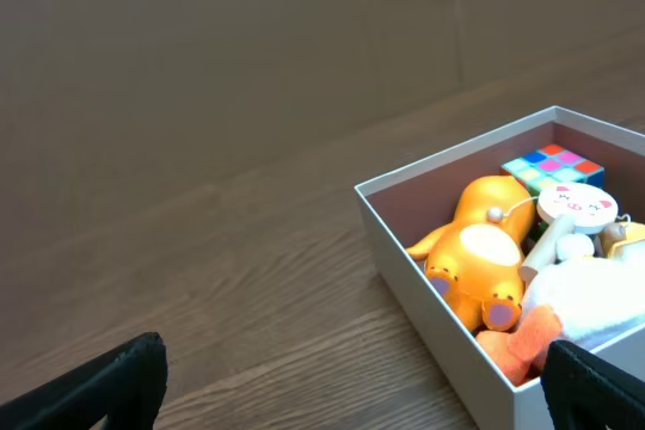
Only counting the approach direction, the many-coloured cube at (551, 166) is forward of the fingertip plane by 0.23 metres.
The horizontal offset in the image from the tool tip to the many-coloured cube at (551, 166) is 0.16 metres to the right.
